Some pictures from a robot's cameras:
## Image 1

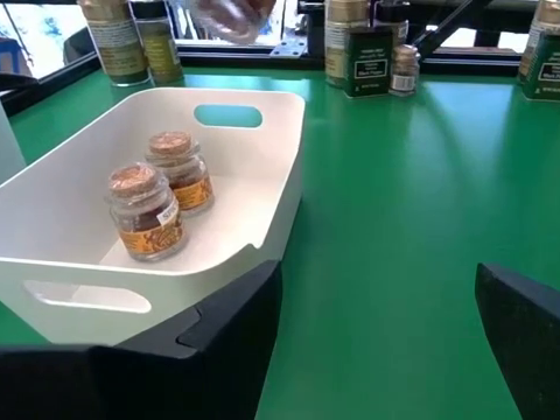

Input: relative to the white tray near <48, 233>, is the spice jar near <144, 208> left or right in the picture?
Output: right
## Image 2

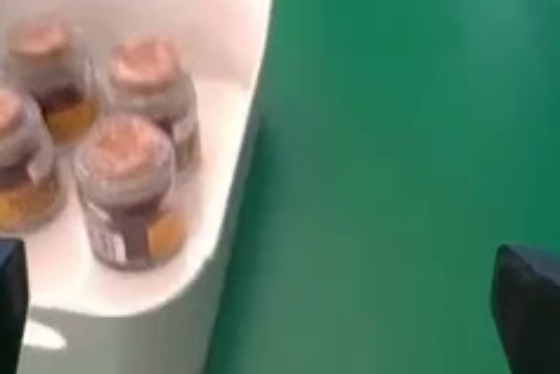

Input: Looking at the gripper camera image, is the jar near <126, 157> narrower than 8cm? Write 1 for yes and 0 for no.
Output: 1
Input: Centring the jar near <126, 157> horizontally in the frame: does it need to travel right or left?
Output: right
